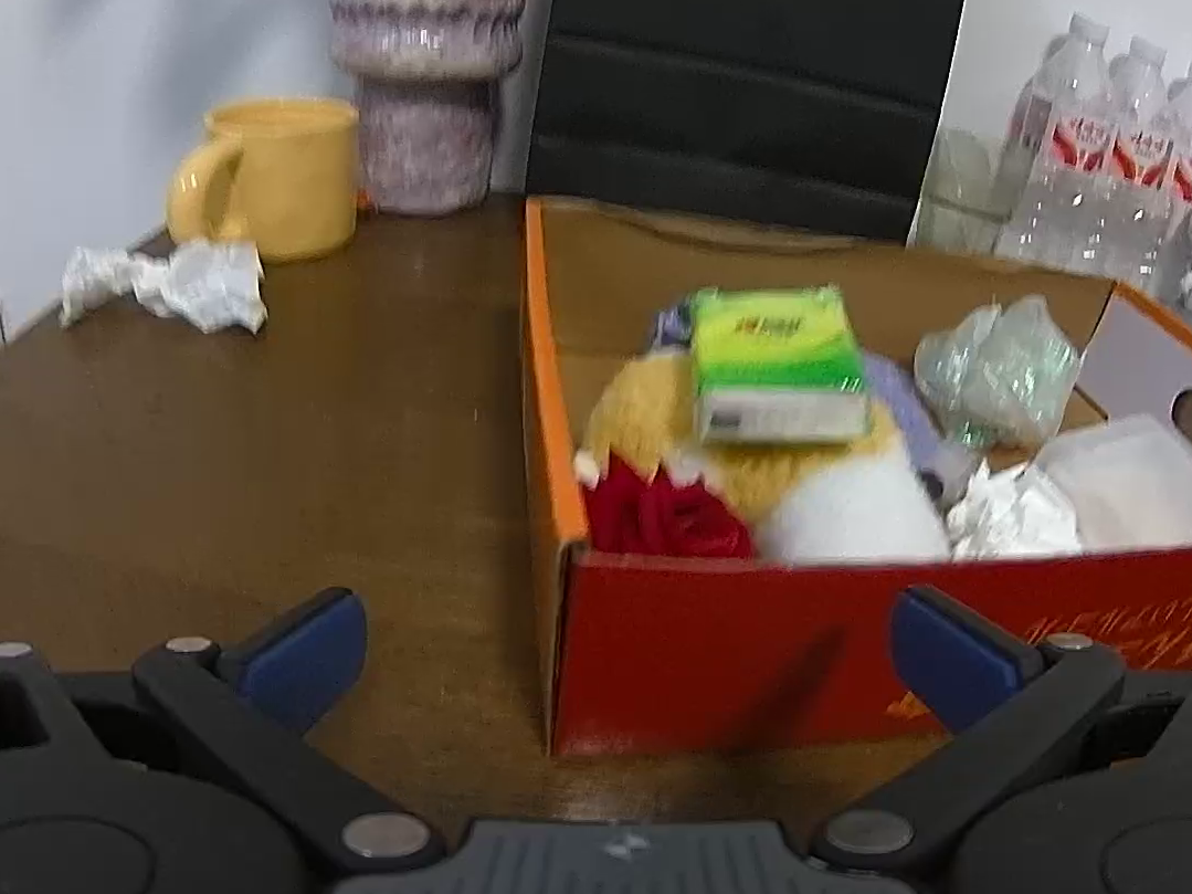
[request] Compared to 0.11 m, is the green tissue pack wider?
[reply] No
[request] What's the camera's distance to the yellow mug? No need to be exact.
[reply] ~0.41 m
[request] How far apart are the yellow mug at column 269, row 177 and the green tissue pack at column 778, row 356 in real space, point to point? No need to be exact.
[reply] ~0.32 m
